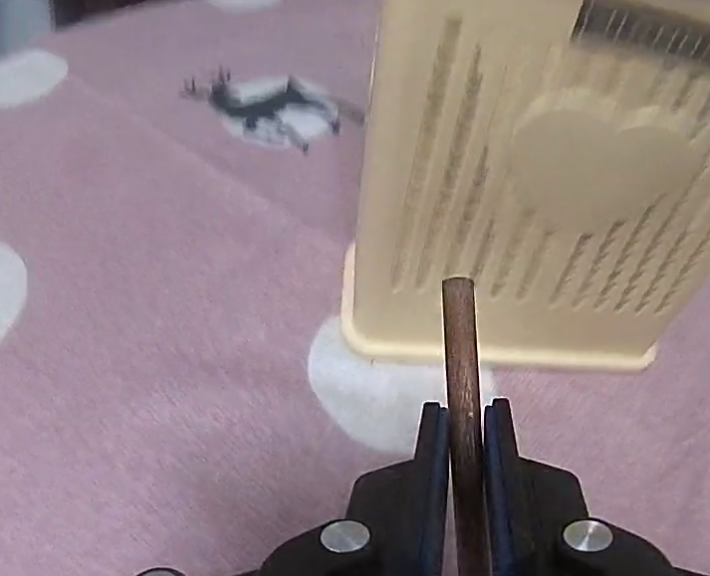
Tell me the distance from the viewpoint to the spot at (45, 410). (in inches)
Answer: Maybe 8.0 inches.
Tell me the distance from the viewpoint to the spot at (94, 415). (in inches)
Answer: Maybe 8.0 inches.
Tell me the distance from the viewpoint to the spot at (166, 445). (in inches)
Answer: Maybe 7.9 inches.
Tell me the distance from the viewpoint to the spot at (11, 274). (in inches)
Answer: Maybe 9.6 inches.
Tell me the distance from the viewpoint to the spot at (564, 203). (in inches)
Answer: Maybe 6.9 inches.
